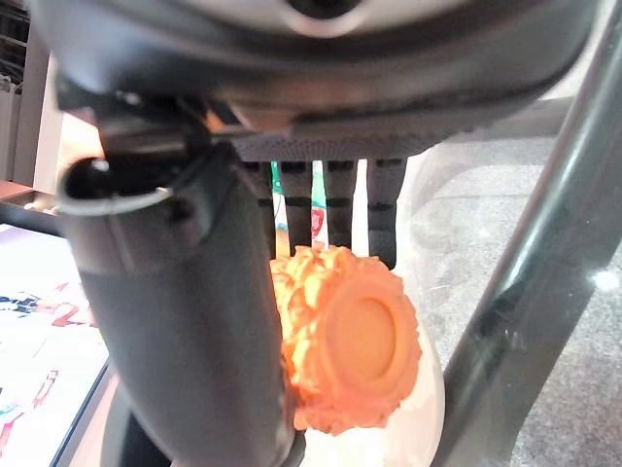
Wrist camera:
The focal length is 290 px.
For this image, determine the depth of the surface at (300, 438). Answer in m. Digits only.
0.098

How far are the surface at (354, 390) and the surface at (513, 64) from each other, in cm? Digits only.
9.3

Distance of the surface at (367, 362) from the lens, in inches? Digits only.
3.9

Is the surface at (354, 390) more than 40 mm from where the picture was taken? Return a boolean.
true

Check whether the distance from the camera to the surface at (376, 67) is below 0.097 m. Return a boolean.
true

